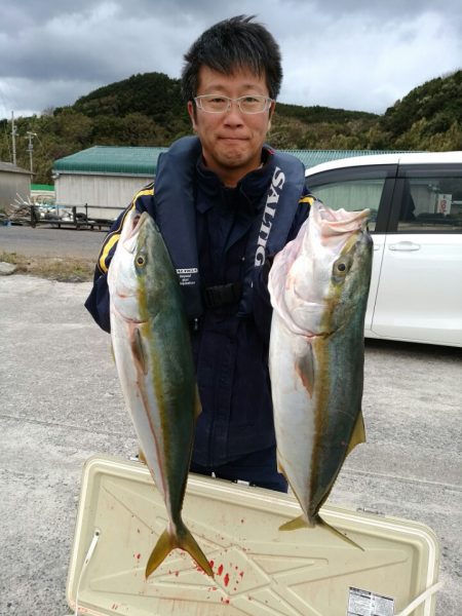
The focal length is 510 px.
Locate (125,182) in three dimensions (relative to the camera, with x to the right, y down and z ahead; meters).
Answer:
(-6.19, -7.40, 30.09)

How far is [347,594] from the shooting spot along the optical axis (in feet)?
6.67

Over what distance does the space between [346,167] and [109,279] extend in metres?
4.87

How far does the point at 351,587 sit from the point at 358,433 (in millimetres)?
823

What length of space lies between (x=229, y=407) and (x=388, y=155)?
4728mm

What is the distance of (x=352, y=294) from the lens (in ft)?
4.90

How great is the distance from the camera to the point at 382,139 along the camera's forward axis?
150ft

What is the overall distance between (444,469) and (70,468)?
264 cm

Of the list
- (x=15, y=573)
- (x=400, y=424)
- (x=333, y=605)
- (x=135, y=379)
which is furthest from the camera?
(x=400, y=424)

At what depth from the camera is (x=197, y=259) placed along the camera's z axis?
189cm

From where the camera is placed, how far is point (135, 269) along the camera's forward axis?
5.16ft

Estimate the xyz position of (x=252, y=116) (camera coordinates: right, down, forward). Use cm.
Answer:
(7, -66, 177)

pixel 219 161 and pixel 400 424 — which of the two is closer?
pixel 219 161

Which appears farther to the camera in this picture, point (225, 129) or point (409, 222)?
point (409, 222)

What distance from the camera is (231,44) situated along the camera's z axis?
1794mm

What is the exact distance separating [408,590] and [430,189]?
15.3 ft

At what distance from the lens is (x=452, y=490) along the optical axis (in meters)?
3.43

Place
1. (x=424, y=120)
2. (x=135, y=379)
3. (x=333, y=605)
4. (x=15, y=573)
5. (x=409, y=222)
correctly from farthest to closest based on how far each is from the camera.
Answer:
(x=424, y=120) → (x=409, y=222) → (x=15, y=573) → (x=333, y=605) → (x=135, y=379)

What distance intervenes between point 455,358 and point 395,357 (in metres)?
0.73

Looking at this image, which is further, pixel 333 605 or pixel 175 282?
pixel 333 605

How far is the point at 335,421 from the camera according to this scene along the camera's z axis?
1560 mm

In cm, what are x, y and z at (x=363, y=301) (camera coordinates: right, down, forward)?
(39, -2, 152)

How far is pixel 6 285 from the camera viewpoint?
9.02 m
